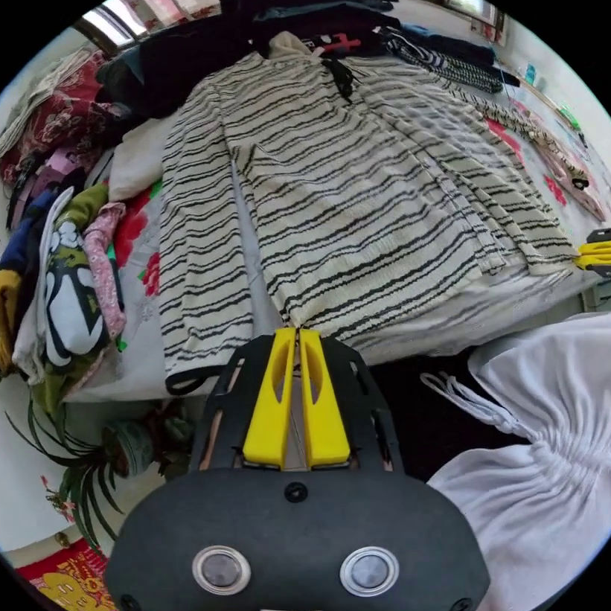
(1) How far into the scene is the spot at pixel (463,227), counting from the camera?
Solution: 0.238 m.
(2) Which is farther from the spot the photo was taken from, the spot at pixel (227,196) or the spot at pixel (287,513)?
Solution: The spot at pixel (227,196).
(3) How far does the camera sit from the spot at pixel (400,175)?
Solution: 0.274 m.
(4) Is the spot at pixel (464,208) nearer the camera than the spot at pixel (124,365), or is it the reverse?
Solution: The spot at pixel (464,208).
